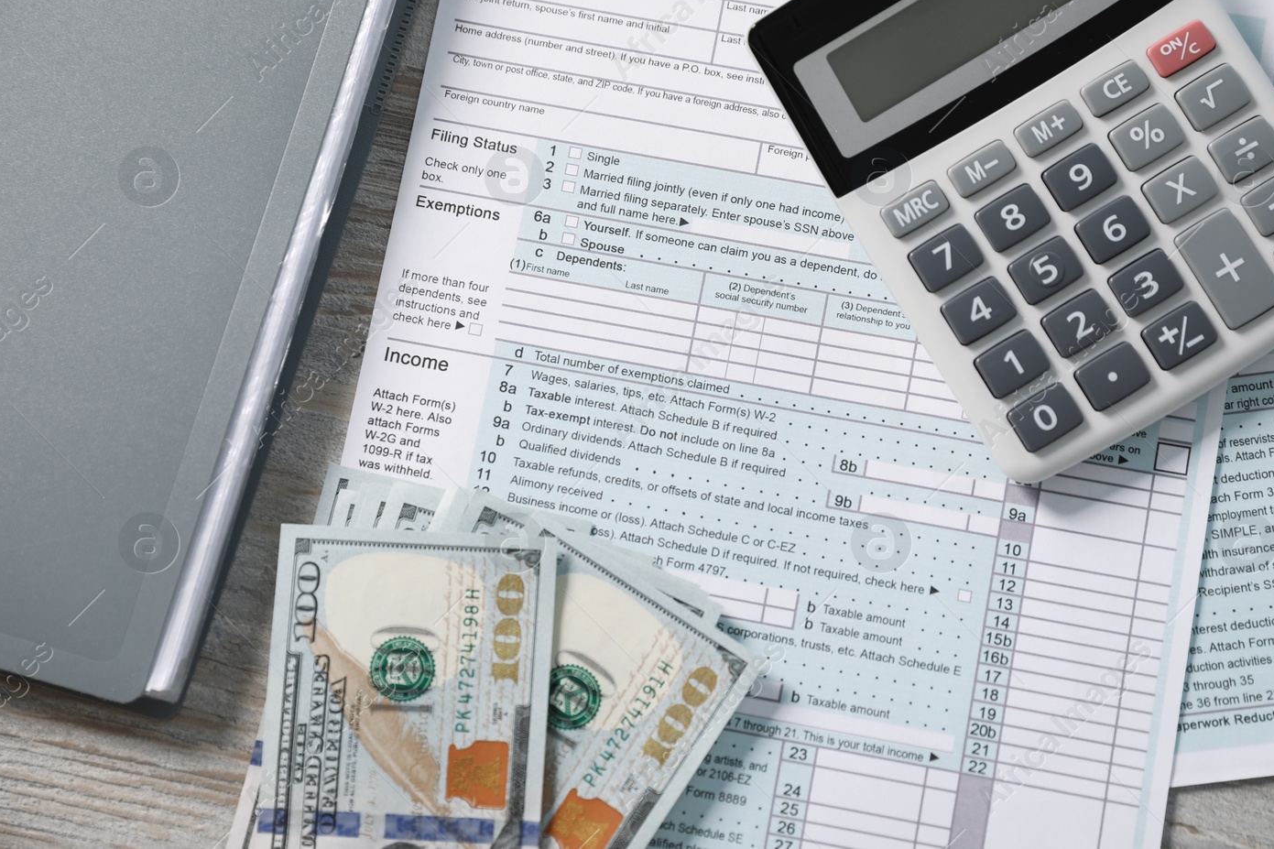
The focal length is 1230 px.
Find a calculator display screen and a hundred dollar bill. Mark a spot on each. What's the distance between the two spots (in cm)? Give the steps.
Calculator display screen: at (979, 10), depth ≈ 29.5 cm
Hundred dollar bill: at (374, 501), depth ≈ 31.5 cm
Difference across the image ≈ 19.3 cm
Depth difference = 31.5 − 29.5 = 2.0 cm
Total distance = √(difference across the image² + depth difference²) = √(19.3² + 2.0²) = 19.4 cm
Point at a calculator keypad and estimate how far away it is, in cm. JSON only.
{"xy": [1114, 238], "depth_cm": 29.1}
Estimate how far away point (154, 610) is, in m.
0.296
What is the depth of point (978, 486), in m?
0.313
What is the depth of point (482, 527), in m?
0.312
